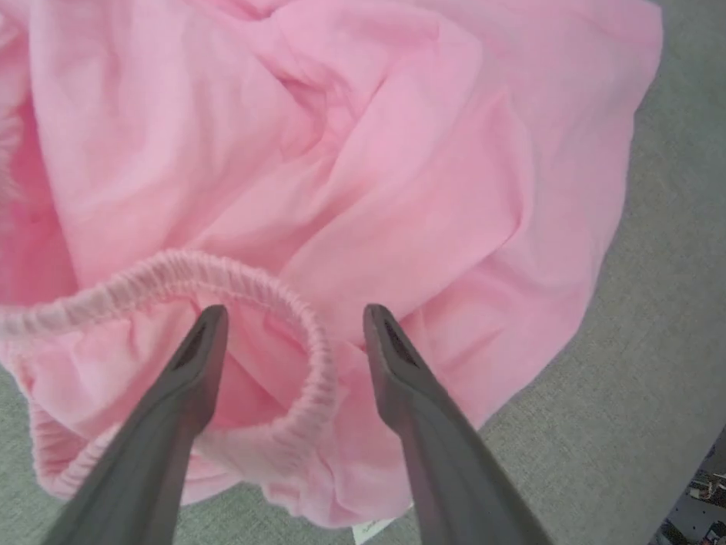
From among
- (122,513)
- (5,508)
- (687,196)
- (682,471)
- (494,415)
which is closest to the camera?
(122,513)

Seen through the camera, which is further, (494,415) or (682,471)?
(682,471)

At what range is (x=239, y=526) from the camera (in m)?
0.123

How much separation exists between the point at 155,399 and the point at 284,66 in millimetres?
141

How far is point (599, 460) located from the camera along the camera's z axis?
0.166 metres

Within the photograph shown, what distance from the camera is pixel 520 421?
0.159 m

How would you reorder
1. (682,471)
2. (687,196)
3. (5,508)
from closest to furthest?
(5,508), (682,471), (687,196)

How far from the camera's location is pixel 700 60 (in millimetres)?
237

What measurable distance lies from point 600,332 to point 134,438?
181 mm

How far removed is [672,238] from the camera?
0.198 metres

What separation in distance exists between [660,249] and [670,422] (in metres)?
0.078

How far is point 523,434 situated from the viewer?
0.158 meters

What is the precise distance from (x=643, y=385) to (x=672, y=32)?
0.684 feet

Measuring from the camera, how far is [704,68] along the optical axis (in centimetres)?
23.5

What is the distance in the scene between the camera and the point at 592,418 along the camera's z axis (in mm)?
168

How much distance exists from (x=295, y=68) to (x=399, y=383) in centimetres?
13.7

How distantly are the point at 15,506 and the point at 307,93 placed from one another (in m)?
0.182

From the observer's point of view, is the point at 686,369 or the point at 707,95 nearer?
the point at 686,369

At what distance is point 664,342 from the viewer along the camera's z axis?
7.24 inches

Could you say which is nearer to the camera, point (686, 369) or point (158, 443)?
point (158, 443)

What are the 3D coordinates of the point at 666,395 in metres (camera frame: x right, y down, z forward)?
(0.130, 0.053, 0.179)

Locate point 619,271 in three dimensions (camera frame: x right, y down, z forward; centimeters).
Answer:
(11.4, 0.0, 18.6)

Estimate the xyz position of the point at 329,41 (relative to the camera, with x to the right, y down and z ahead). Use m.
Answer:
(-0.014, -0.096, 0.154)
